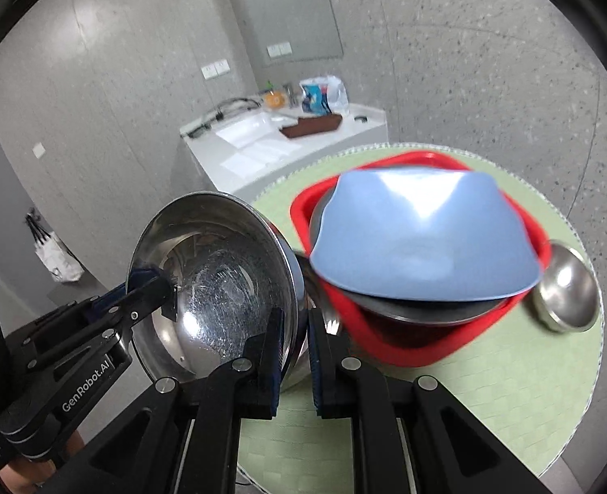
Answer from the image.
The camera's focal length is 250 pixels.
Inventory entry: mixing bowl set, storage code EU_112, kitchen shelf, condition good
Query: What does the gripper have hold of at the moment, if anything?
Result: It is holding a shiny metal bowl tilted on its side.
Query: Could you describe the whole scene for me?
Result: A robotic gripper is at work over a round table with a pale green cover, where metal and colored plastic bowls are gathered. Behind it, a white surface holds papers and a few small items, against grey speckled walls. A white bag hangs on the wall at the left.
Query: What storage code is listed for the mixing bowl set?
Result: EU_112
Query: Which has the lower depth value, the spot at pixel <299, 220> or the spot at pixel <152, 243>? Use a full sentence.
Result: Of the spot at pixel <299, 220> and the spot at pixel <152, 243>, the one in front from the camera's view is the spot at pixel <152, 243>.
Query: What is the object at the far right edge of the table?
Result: A small metal bowl
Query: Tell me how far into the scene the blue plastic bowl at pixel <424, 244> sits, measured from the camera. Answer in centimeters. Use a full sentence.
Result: The camera sees the blue plastic bowl at pixel <424, 244> at a depth of 23.0cm.
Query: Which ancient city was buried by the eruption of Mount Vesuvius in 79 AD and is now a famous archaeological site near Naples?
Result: The city was Pompeii.
